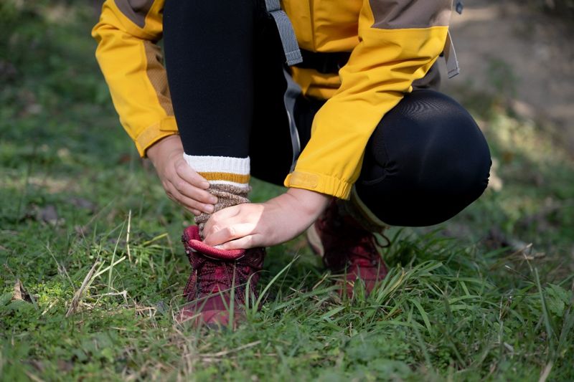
the red hiking boot @ (218, 281)_width (centimeters) = 10
the wool sock @ (222, 180) - width (centimeters) = 9
the jacket cuff @ (319, 183) major axis length (centimeters) = 10
the white sock cuff @ (219, 164) long side (centimeters) = 10
the wool sock @ (222, 180) distance to camera (centimeters) = 145
